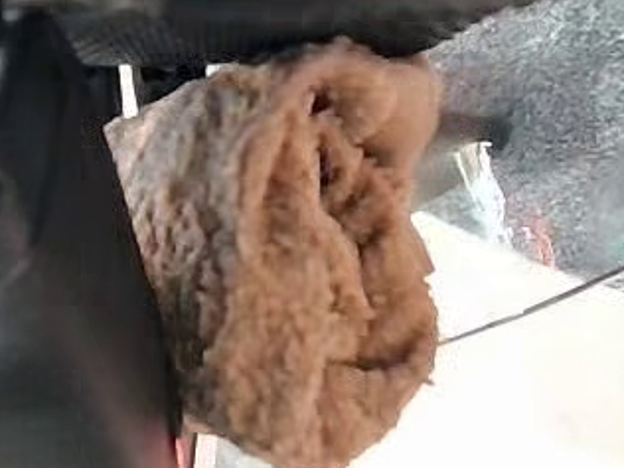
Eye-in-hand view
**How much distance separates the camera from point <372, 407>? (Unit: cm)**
9.0 centimeters

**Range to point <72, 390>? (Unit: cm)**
7.1 centimeters

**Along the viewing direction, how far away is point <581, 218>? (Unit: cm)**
66.4 centimeters

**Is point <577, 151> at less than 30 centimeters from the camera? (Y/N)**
N

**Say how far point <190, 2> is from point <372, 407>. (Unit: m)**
0.061 meters

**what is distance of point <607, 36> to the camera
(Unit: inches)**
23.8 inches

